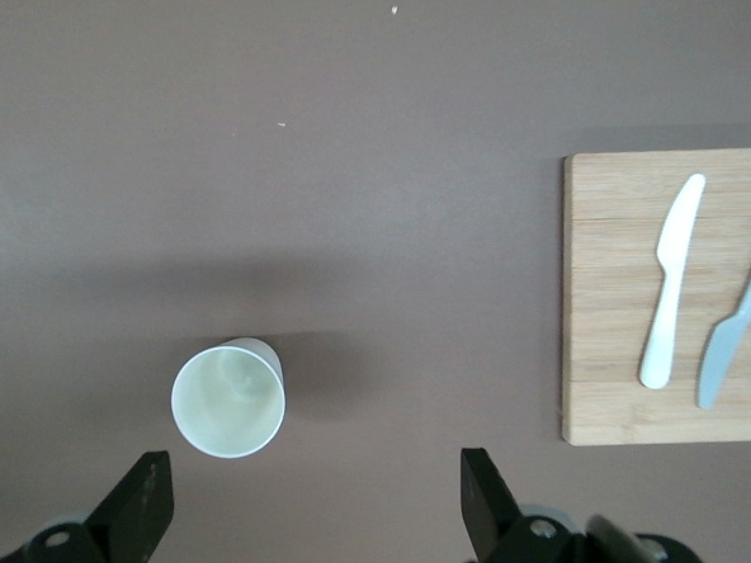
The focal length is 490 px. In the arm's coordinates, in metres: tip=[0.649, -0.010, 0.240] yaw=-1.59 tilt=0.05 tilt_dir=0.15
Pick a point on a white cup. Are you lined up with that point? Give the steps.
White cup: pixel (227, 397)
Going straight down, the gripper lands at: (334, 331)
Gap right in the picture: about -0.087 m
Gap up in the picture: about -0.051 m
Picture right, in the arm's axes = (cos(yaw), sin(yaw)) = (cos(-1.59), sin(-1.59)) = (-0.019, -1.000)
Picture up, in the arm's axes = (-sin(yaw), cos(yaw)) = (1.000, -0.019)
Move = gap right * picture right + gap up * picture up = -0.087 * (-0.019, -1.000) + (-0.051) * (1.000, -0.019) = (-0.049, 0.088) m
New position = tip + move = (0.649, -0.010) + (-0.049, 0.088) = (0.600, 0.078) m
Length of the move = sqrt((-0.049)^2 + 0.088^2) = 0.101 m
Lined up (within 0.02 m)? 0.101 >= 0.02, so no
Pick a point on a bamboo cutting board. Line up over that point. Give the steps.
Bamboo cutting board: pixel (619, 194)
Going straight down, the gripper lands at: (334, 331)
Gap right in the picture: about 0.227 m
Gap up in the picture: about 0.109 m
Picture right, in the arm's axes = (cos(yaw), sin(yaw)) = (cos(-1.59), sin(-1.59)) = (-0.019, -1.000)
Picture up, in the arm's axes = (-sin(yaw), cos(yaw)) = (1.000, -0.019)
Move = gap right * picture right + gap up * picture up = 0.227 * (-0.019, -1.000) + 0.109 * (1.000, -0.019) = (0.105, -0.229) m
New position = tip + move = (0.649, -0.010) + (0.105, -0.229) = (0.754, -0.239) m
Length of the move = sqrt(0.105^2 + (-0.229)^2) = 0.252 m
Lined up before the move (within 0.02 m)? 0.252 >= 0.02, so no
